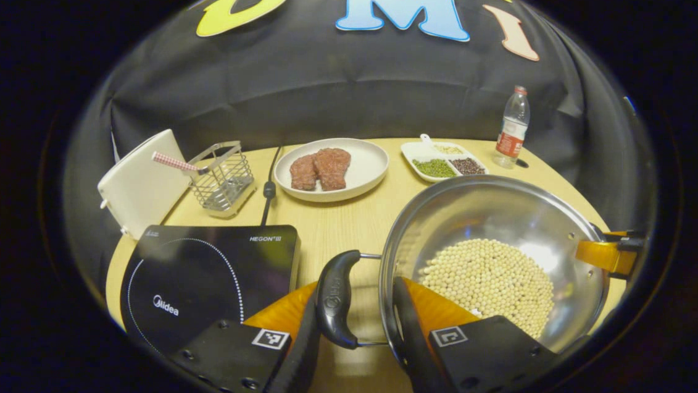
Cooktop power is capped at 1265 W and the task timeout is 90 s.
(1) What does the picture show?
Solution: A gripper holds a metal pot of pale round beans over a wooden table with an induction cooktop, a plate of meat-like pieces, a wire basket, a divided dish and a bottle.
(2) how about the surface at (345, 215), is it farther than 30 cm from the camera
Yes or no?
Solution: No
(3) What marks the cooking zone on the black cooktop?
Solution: A dotted white circular line
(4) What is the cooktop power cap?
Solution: 1265 W
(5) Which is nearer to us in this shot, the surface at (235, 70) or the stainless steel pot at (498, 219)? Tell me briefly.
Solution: Going with the stainless steel pot at (498, 219).
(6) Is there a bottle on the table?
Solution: Yes, a clear bottle with a red cap stands at the back right.
